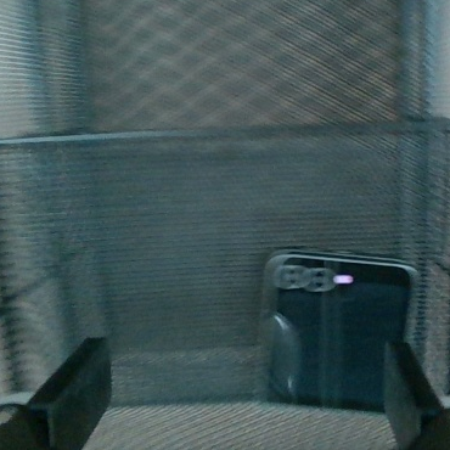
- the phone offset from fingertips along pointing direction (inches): 2.6
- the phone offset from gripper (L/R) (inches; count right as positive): 1.6
